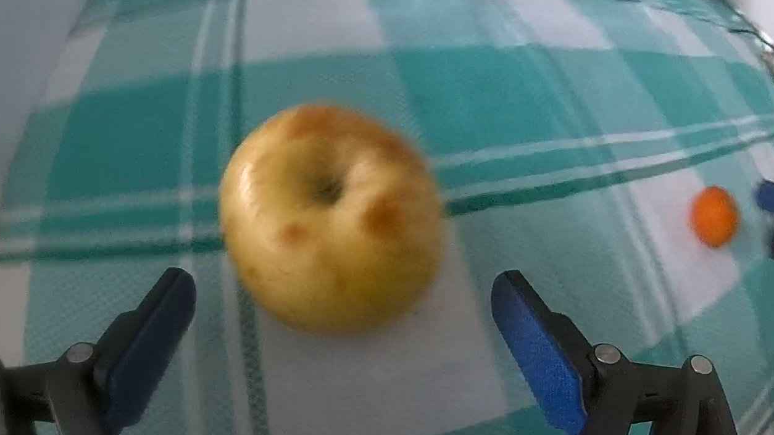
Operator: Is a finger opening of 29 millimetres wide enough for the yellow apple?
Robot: Nope
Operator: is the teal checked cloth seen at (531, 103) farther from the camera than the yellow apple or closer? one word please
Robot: Farther
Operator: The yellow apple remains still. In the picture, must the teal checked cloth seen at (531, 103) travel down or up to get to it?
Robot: Down
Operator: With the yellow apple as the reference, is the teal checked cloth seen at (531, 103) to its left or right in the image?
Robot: Right
